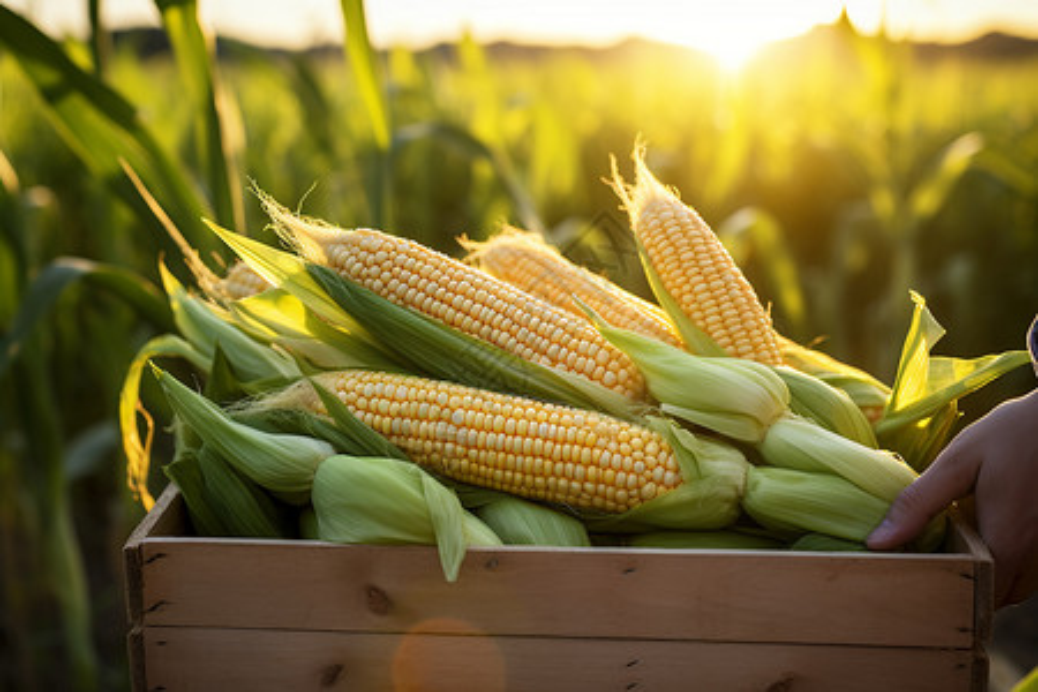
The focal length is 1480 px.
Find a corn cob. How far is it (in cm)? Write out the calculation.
Location: (506, 439)
Endpoints: (271, 397), (681, 480)
Span in the image = √((681 - 271)² + (480 - 397)²) = 418 px
True span ≈ 18.5 cm
Distance = focal length × true span / span in the image = 1480 × 18.5 / 418 = 65.5 cm
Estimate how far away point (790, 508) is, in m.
0.64
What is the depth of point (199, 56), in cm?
85.7
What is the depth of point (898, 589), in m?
0.60
